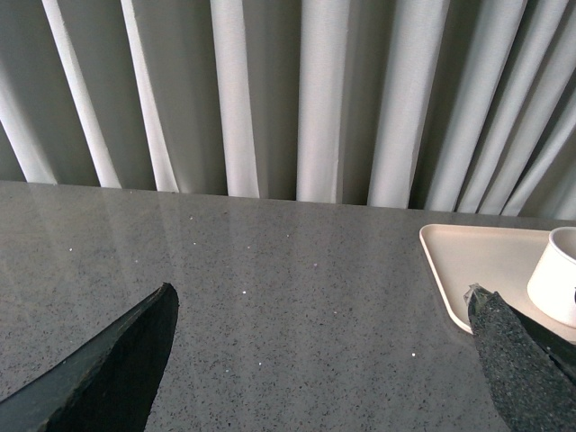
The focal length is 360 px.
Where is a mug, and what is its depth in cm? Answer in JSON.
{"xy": [553, 281], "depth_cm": 39.4}
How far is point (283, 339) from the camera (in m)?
0.39
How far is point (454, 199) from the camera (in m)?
0.63
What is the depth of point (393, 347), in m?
0.38
